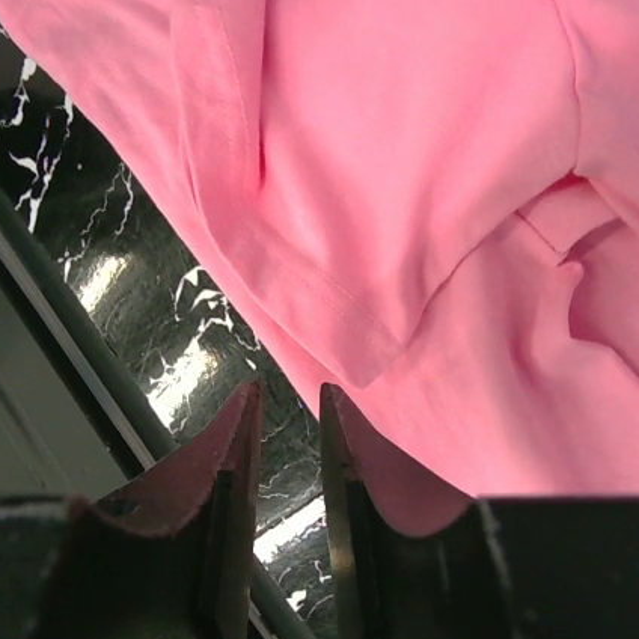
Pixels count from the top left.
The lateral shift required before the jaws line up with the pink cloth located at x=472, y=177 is 5 cm to the right.
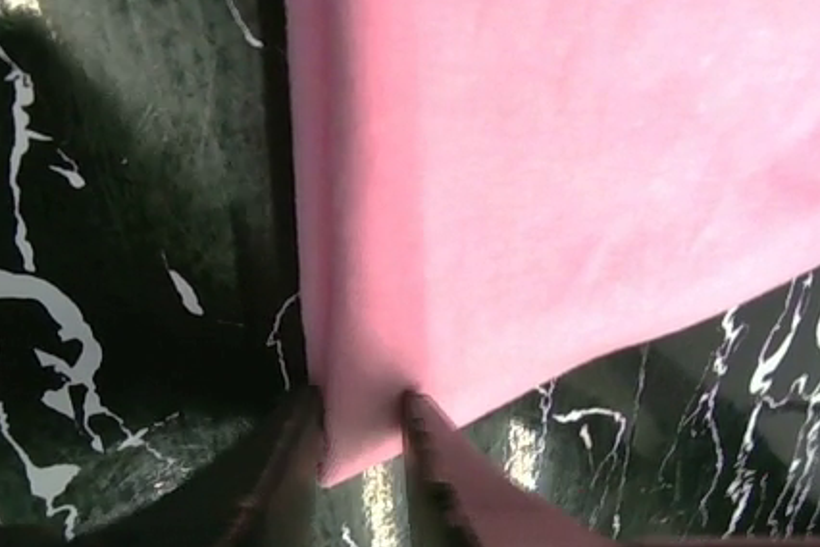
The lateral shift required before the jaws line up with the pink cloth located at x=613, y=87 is 5 cm to the right.
